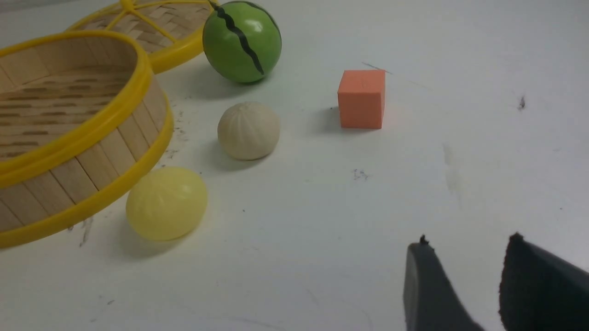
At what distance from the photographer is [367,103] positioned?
334mm

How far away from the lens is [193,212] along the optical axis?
0.287 meters

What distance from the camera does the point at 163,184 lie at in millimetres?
285

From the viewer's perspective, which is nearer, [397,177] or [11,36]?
[397,177]

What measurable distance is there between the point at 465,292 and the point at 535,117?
6.74 inches

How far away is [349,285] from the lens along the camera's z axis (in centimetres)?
25.1

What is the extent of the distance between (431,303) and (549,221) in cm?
21.6

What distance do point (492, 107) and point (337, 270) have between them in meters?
0.197

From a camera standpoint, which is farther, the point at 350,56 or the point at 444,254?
the point at 350,56

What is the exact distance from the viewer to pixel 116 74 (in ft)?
1.402

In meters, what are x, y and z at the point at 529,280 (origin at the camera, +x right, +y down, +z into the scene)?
(0.050, 0.024, 0.093)

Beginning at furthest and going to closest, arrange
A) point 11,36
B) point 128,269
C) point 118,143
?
point 11,36 → point 118,143 → point 128,269

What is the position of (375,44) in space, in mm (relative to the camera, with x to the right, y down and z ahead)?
(78, -139, 452)

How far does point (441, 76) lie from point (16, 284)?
14.99 inches

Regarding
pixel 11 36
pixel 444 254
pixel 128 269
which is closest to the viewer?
pixel 444 254

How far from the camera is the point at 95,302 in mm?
270

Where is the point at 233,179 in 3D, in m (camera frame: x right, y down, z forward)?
(-0.056, 0.005, 0.333)

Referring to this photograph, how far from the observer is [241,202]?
313mm

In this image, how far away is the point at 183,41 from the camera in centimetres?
48.2

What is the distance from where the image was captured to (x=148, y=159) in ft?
1.154

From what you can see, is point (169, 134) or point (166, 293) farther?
point (169, 134)

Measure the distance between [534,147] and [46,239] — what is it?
370 mm

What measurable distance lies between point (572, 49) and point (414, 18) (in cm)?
16.4
